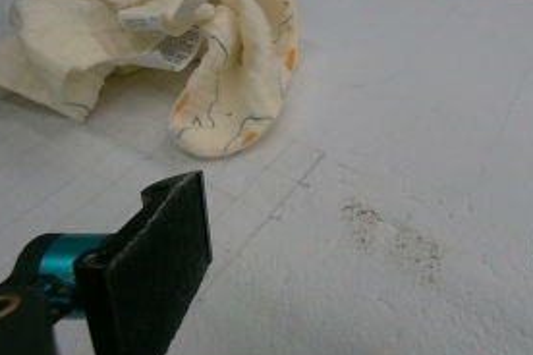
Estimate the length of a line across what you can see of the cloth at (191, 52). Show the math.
Actual size ≈ 14.3 cm
Edge pixels: (20, 2), (288, 81)
Size in the image = √((288 - 20)² + (81 - 2)²) = 279 px
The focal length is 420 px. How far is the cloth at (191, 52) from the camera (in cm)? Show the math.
Distance from the camera = focal length × actual size / size in the image = 420 × 14.3 / 279 = 21.5 cm
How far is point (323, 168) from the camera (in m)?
0.212
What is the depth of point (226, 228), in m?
0.186
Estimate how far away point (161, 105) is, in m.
0.248
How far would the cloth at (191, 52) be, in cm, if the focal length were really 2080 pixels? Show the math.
Distance from the camera = focal length × actual size / size in the image = 2080 × 14.3 / 279 = 106.6 cm
